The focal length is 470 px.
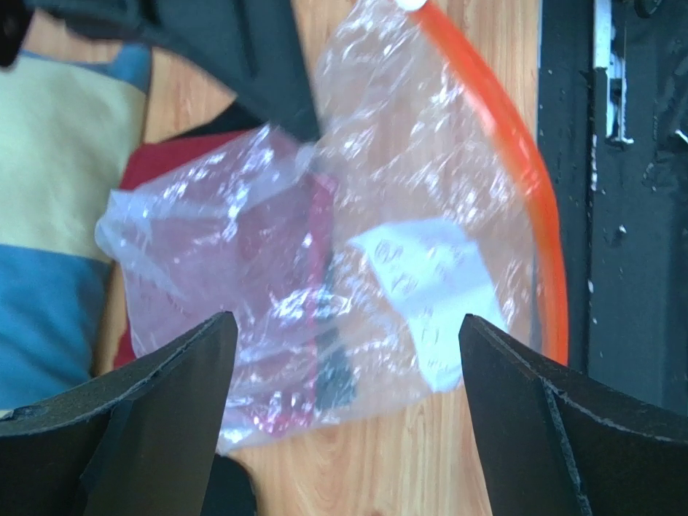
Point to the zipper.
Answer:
(544, 200)

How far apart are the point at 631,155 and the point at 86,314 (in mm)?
526

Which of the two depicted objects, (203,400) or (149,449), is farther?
(203,400)

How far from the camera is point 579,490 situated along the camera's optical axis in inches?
2.81

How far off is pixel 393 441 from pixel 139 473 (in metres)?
0.34

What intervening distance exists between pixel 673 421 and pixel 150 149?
1.641ft

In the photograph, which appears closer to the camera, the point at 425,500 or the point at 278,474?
the point at 425,500

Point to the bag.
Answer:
(337, 248)

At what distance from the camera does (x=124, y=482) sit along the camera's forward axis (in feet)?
0.25

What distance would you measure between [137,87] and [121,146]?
0.07 metres

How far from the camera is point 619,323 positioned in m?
0.32

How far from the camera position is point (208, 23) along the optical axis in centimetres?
19.2

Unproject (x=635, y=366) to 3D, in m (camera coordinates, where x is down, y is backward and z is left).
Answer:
(0.074, -0.317, -0.199)

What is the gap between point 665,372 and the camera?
12.12 inches

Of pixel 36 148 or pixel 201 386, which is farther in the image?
pixel 36 148

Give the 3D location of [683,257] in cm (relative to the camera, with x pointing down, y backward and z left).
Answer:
(0.0, -30.8, -22.5)

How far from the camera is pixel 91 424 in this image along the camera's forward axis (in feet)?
0.22

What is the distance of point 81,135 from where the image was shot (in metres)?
0.49

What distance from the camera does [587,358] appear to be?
332 millimetres
